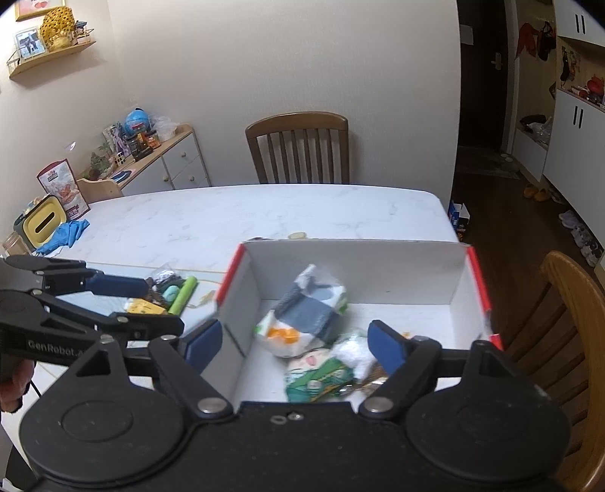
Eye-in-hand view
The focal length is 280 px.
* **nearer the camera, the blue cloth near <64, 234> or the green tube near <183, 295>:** The green tube.
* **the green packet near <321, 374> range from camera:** 273mm.
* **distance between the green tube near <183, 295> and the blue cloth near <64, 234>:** 618mm.
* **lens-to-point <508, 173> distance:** 1984mm.
